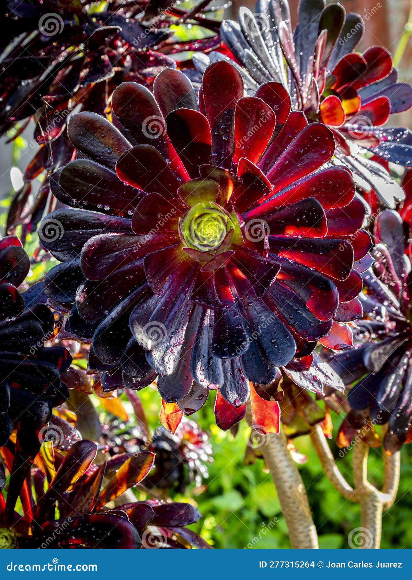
> What's the depth of the thick beige stem @ column 289, row 491 in this frame? Tell me briefly.
It's about 585 mm away.
> Depth reading at the spot at column 171, row 187? Tell me briefly.
Somewhere near 398 mm.
> What's the length of the vector from the spiral center of succulent @ column 206, row 227 to the black aeonium rosette @ column 205, row 239? Tell me briefly.
My estimate is 7 mm.
> Tell me the distance from the camera to the orange-tinted leaf @ column 67, row 475. Tell me briefly.
Roughly 472 mm.
> Which one is more in the foreground, the spot at column 273, row 14 or the spot at column 208, row 213? Tell me briefly.
The closer one is the spot at column 208, row 213.
> How much distance separates the camera from the black aeonium rosette @ column 205, row 239? Tell me briefly.
About 395 mm from the camera.
> Estimate depth: the spiral center of succulent @ column 206, row 227. Tell me briefly.
Approximately 397 mm.
> For this image, determine the depth of the spot at column 12, row 344. Tell me briefly.
It's 441 mm away.
